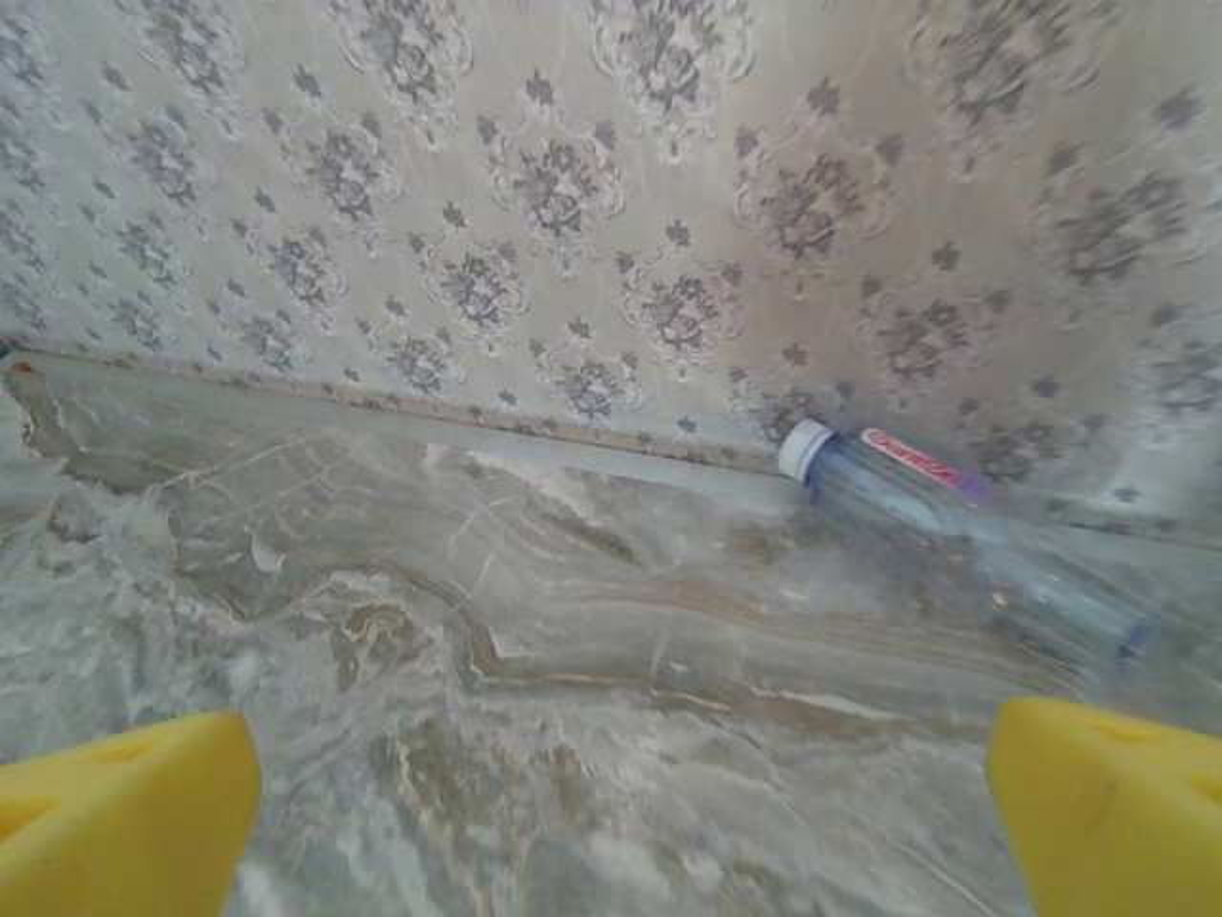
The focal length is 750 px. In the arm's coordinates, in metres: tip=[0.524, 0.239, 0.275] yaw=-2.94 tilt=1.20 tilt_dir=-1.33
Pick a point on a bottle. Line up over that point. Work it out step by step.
Bottle: at (953, 528)
Where the gripper would land: below the image
Gap right in the image ~ 0.152 m
Gap up in the image ~ 0.198 m
Image right, in the arm's axes = (cos(yaw), sin(yaw)) = (cos(-2.94), sin(-2.94)) = (-0.980, -0.200)
Image up, in the arm's axes = (-sin(yaw), cos(yaw)) = (0.200, -0.980)
Move = gap right * image right + gap up * image up = 0.152 * (-0.980, -0.200) + 0.198 * (0.200, -0.980) = (-0.109, -0.224) m
Goal = tip + move = (0.524, 0.239) + (-0.109, -0.224) = (0.415, 0.015) m
Distance to move = sqrt((-0.109)**2 + (-0.224)**2) = 0.249 m
Lined up before moving (within 0.02 m)? 0.249 >= 0.02, so no
